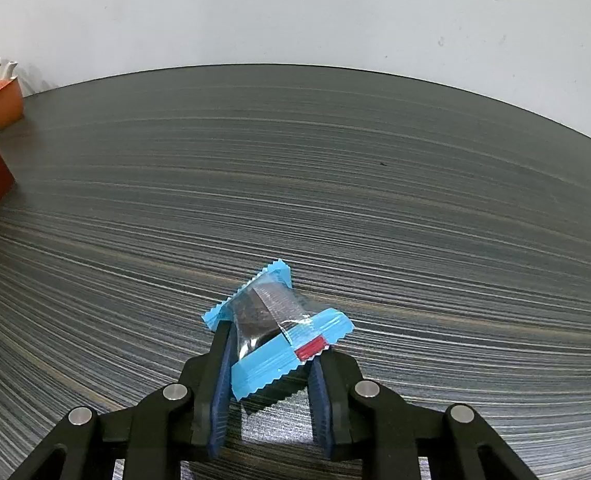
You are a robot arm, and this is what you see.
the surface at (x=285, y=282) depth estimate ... 139 mm.
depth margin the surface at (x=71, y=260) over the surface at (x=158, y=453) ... 109 mm.
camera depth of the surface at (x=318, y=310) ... 107 mm.
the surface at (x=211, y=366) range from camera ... 84 mm.
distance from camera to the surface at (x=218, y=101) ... 286 mm.
